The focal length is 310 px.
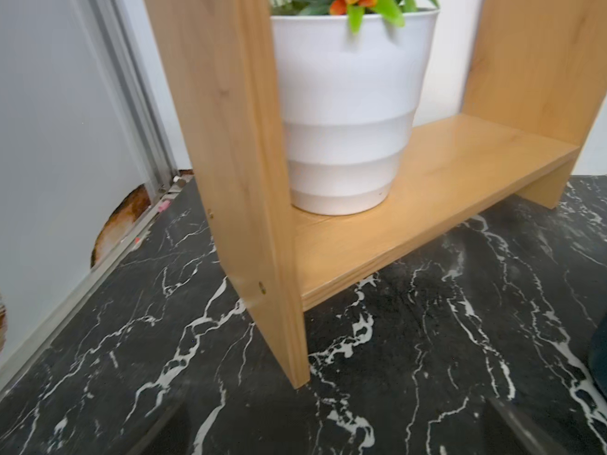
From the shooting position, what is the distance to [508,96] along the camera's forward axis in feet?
1.140

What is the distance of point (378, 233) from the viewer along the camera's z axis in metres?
0.210

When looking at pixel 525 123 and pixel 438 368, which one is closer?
pixel 438 368

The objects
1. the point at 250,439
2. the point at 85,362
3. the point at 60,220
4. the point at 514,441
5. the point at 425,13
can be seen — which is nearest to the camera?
the point at 514,441

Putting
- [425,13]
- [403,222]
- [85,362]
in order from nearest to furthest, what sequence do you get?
[425,13] < [403,222] < [85,362]

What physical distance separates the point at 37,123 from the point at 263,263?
0.325m

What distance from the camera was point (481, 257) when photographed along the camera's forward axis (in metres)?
0.288

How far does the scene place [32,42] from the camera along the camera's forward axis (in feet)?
1.125

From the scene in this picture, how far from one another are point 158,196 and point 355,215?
38.8cm

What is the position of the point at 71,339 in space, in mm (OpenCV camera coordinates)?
(-179, 83, 260)

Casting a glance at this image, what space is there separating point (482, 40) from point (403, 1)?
0.880ft

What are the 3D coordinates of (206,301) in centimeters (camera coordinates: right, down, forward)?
(-8.3, 6.1, 27.9)

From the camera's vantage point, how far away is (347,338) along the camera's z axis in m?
0.233

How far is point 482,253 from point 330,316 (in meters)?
0.169

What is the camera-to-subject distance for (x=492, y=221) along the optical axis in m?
0.333

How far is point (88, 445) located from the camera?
0.195m

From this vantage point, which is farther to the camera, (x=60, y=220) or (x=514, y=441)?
(x=60, y=220)

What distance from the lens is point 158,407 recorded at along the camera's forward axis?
0.208 meters

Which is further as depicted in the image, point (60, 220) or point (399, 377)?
point (60, 220)

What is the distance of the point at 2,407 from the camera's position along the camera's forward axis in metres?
0.223

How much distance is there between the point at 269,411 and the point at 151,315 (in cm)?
13.5

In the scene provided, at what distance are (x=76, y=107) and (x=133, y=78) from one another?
0.089m

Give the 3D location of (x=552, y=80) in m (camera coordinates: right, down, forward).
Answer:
(0.265, -0.146, 0.305)
